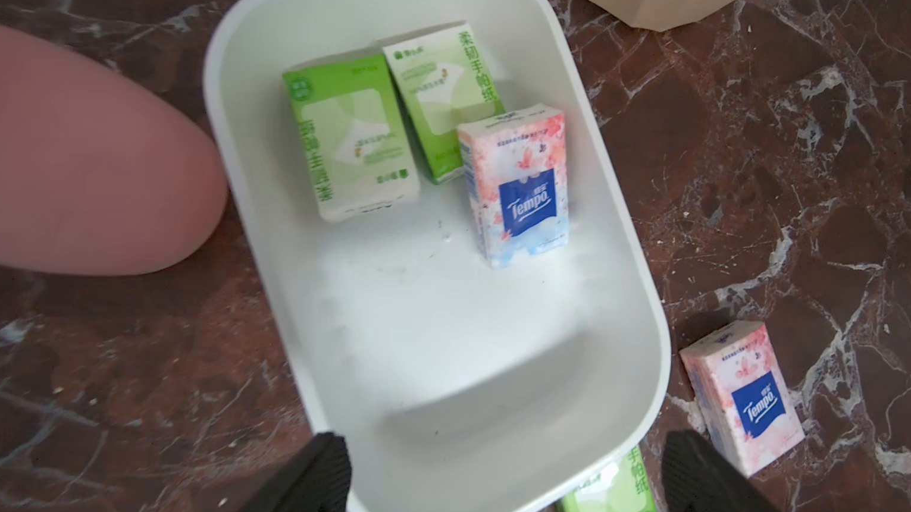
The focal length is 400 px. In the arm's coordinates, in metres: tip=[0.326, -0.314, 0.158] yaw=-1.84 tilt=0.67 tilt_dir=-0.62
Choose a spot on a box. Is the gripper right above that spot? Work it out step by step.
Box: pixel (431, 341)
Going straight down, the gripper lands at: (440, 356)
Error right in the picture ≈ -0.005 m
Error up in the picture ≈ 0.008 m
Picture right, in the arm's axes = (cos(yaw), sin(yaw)) = (cos(-1.84), sin(-1.84)) = (-0.266, -0.964)
Picture up, in the arm's axes = (-sin(yaw), cos(yaw)) = (0.964, -0.266)
Move = error right · picture right + error up · picture up = -0.005 · (-0.266, -0.964) + 0.008 · (0.964, -0.266) = (0.009, 0.003) m
New position = tip + move = (0.326, -0.314) + (0.009, 0.003) = (0.335, -0.311) m
Length of the move = √(0.009² + 0.003²) = 0.009 m
Lined up (within 0.02 m)? 0.009 < 0.02, so yes
